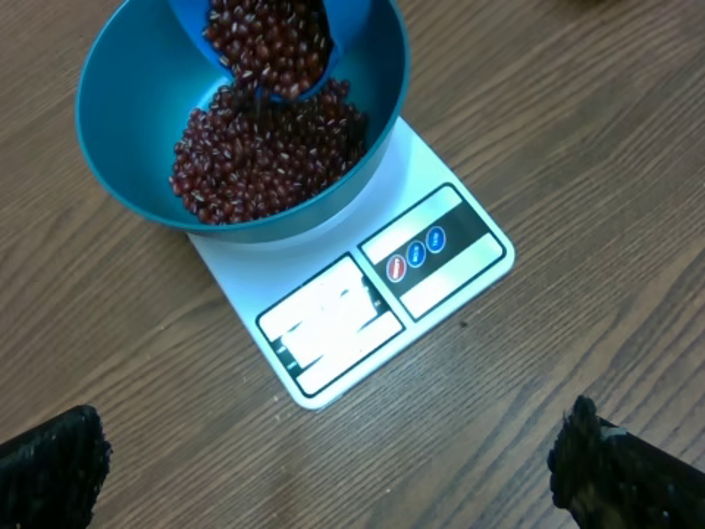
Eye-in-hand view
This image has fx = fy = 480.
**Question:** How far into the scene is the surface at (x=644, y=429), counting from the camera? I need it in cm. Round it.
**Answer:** 25 cm.

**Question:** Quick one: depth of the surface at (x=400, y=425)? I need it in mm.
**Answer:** Estimated at 265 mm.

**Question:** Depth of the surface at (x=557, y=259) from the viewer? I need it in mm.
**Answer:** The surface at (x=557, y=259) sits about 285 mm away.

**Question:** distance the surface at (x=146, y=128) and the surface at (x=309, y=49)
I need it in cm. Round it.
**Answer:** ~10 cm

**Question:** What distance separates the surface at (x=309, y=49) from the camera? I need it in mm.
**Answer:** Its depth is about 266 mm.

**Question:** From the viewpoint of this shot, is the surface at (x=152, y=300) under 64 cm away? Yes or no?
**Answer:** Yes

